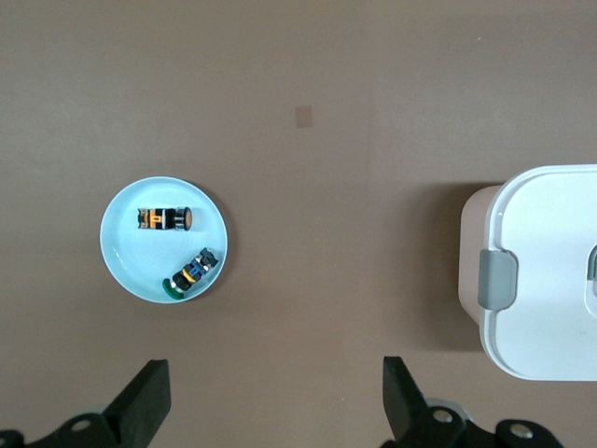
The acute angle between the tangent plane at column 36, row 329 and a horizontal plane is 0°.
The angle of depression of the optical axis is 83°.
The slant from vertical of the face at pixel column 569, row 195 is 87°.
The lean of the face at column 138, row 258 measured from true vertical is 89°.
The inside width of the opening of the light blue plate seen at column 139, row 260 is 0.18 meters.
